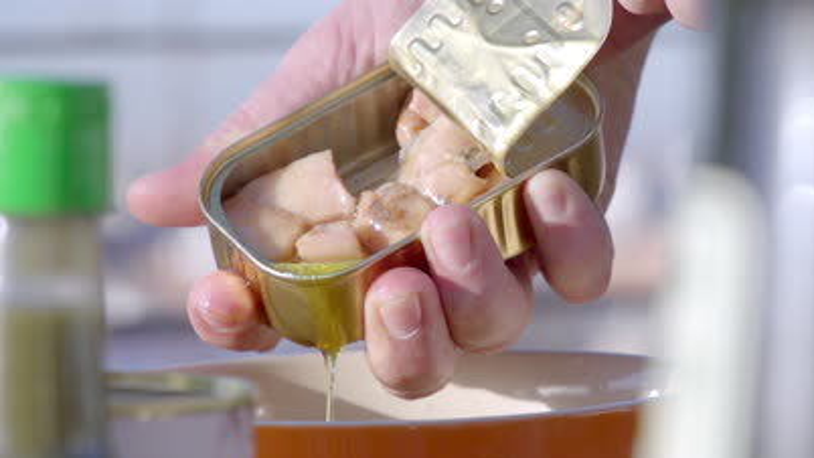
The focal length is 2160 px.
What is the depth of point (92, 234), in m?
0.329
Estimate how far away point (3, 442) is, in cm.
32.7
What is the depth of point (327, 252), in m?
0.535
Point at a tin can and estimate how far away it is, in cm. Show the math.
Location: (371, 167)
Endpoints: (213, 248), (598, 126)
Size in pixels = √((598 - 213)² + (248 - 126)²) = 404 px
Actual size ≈ 10.3 cm
Distance from the camera = focal length · actual size / size in pixels = 2160 · 10.3 / 404 = 55.1 cm
